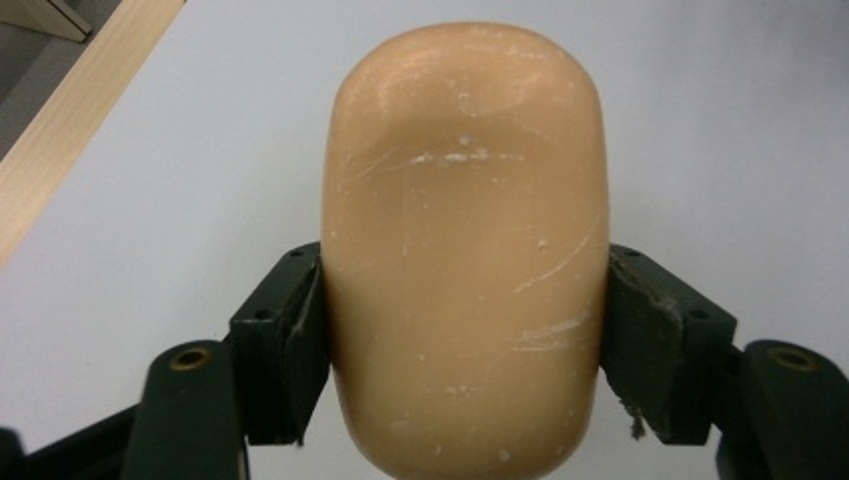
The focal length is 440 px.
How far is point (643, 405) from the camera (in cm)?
7.7
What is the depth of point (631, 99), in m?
0.247
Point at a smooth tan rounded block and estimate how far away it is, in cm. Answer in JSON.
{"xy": [463, 217], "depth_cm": 7.8}
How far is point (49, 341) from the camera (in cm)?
25.7
